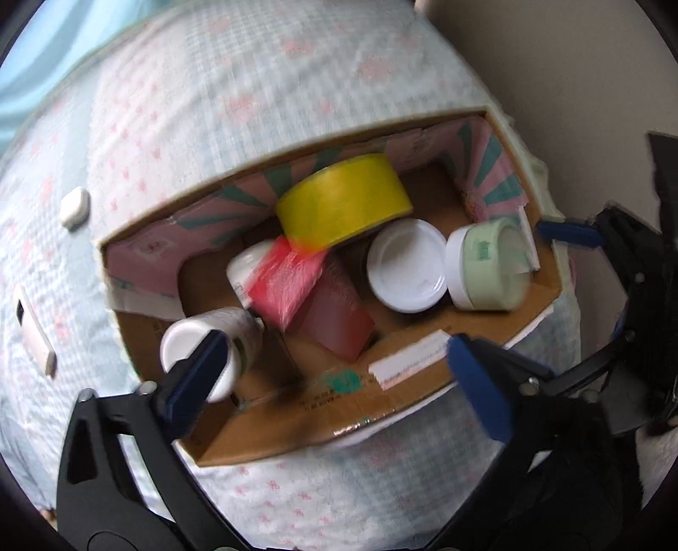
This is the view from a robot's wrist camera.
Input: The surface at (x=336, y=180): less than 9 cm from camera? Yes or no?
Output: no
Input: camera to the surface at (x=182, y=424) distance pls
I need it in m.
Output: 0.06 m
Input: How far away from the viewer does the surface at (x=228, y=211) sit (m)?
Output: 0.16 m
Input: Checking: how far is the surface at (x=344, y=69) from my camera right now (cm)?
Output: 22 cm
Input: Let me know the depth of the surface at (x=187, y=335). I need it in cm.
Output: 13 cm
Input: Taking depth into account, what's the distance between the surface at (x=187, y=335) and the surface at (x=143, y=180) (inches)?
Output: 8 in
